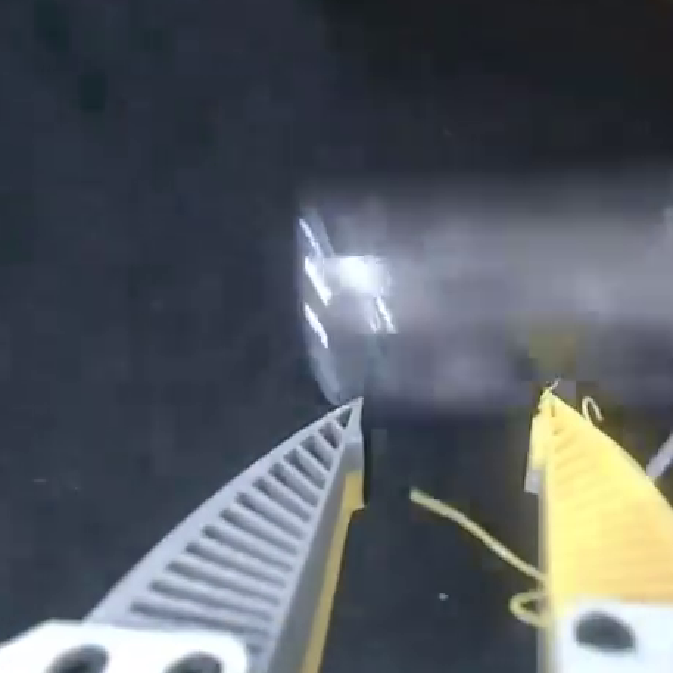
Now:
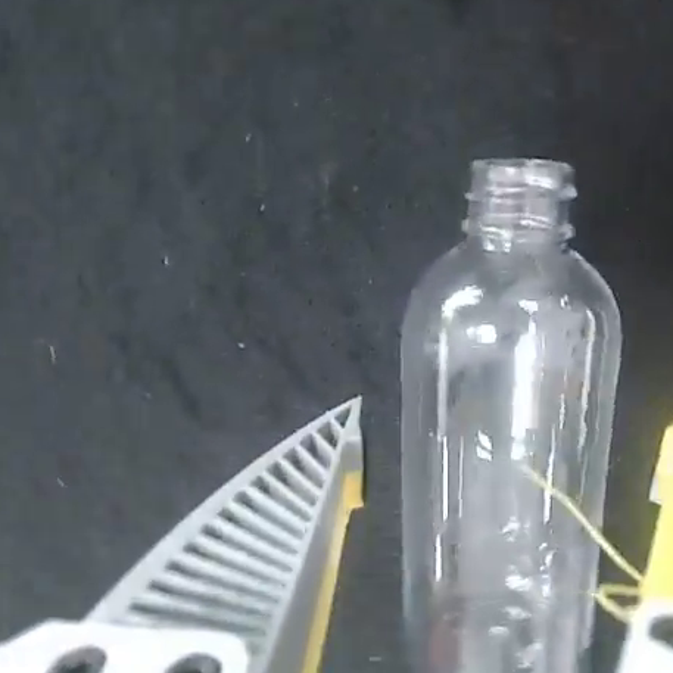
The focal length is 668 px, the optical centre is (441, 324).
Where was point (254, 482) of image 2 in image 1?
on the gripper
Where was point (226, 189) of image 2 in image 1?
out of view
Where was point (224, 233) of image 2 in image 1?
out of view
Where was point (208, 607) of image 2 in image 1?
on the gripper
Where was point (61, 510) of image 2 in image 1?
out of view
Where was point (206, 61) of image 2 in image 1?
out of view
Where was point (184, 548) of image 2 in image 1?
on the gripper
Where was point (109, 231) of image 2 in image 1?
out of view
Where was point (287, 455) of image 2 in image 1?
on the gripper
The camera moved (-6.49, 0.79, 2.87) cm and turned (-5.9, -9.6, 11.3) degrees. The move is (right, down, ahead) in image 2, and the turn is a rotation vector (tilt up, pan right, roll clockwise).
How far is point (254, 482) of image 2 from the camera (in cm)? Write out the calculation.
Match in image 1: it moves with the camera, so can't triangulate
Depth by eye ≈ 10.4 cm
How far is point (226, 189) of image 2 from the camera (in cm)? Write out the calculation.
Match in image 1: out of view, so can't triangulate
Depth by eye ≈ 15.4 cm
